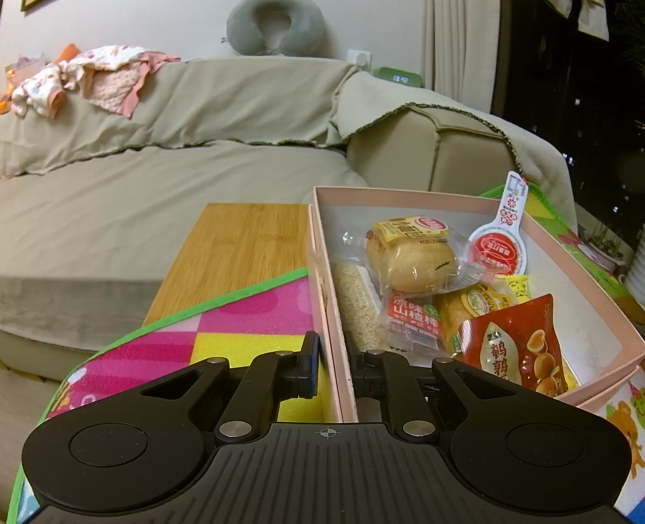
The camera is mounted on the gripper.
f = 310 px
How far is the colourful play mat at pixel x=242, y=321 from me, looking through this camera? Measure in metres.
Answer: 0.206
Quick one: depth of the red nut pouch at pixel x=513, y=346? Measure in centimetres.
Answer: 14.3
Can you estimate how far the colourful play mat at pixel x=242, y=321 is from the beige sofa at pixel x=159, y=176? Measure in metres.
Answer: 0.540
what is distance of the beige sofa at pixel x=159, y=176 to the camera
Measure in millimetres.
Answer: 593
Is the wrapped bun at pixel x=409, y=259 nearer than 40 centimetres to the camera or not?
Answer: yes
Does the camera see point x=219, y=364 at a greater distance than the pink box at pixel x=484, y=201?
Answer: no
